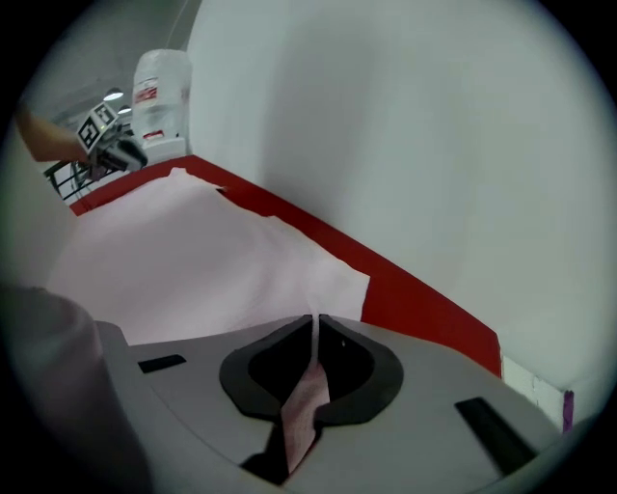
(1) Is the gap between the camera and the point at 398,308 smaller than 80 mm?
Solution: No
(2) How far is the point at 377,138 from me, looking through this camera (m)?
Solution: Approx. 0.158 m
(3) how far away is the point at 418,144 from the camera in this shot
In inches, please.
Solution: Approx. 5.2 in
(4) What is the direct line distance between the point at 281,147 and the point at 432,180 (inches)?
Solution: Approx. 10.2 in
